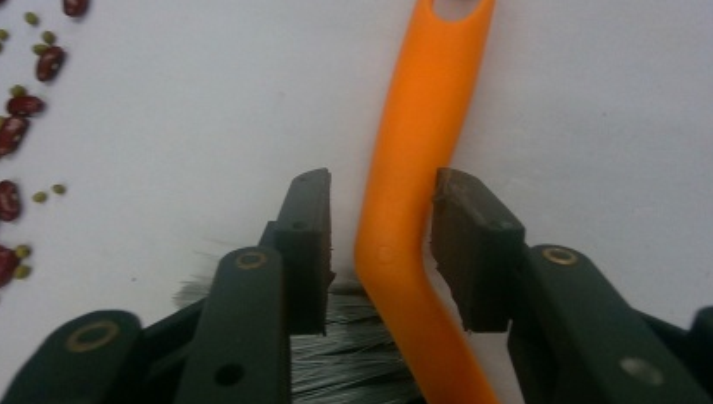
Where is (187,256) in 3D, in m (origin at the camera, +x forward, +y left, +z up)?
(0.129, 0.059, -0.019)

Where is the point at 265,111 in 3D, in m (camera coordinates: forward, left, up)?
(0.133, 0.033, 0.032)

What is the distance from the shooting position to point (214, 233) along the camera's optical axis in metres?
0.13

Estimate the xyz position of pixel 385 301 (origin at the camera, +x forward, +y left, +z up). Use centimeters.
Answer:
(10.2, -0.8, -2.7)

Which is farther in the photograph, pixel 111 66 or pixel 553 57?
pixel 111 66

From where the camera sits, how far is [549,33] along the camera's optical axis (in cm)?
12.3

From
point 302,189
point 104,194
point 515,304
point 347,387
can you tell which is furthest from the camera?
point 104,194

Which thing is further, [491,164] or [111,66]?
[111,66]

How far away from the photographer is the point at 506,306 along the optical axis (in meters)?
0.07

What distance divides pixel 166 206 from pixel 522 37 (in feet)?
0.44

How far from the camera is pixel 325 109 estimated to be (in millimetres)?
130

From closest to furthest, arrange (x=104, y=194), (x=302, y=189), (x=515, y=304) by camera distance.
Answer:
1. (x=515, y=304)
2. (x=302, y=189)
3. (x=104, y=194)

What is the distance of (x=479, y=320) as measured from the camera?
3.02 inches

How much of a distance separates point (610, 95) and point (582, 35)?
0.072ft

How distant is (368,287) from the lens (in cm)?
10.6

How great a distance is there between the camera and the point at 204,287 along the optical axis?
0.416ft

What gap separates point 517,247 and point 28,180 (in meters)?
0.17

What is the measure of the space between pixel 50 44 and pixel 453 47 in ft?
0.52

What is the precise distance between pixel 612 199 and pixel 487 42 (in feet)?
0.21

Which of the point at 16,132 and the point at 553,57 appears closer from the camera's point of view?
the point at 553,57

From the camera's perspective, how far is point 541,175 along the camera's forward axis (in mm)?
117

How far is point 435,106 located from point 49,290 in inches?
5.93

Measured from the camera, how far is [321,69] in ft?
0.43
